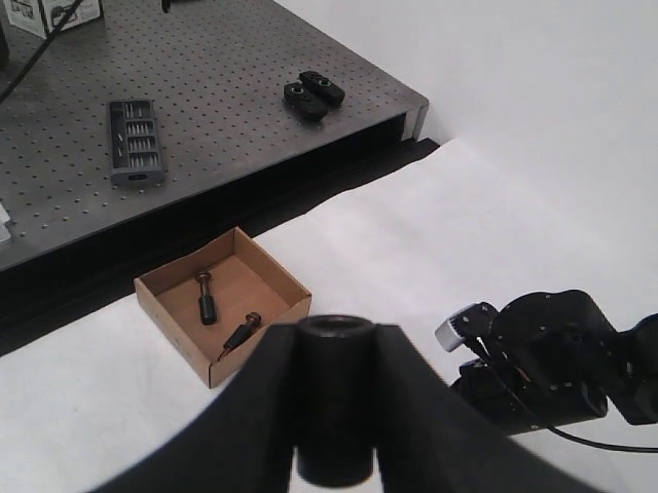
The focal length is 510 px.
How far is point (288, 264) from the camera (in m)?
0.702
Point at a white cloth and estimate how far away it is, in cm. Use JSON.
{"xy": [444, 235], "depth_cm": 79.2}
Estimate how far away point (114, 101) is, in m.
0.778
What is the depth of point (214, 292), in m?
0.649
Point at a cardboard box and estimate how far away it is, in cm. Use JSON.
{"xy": [250, 282], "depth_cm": 66.8}
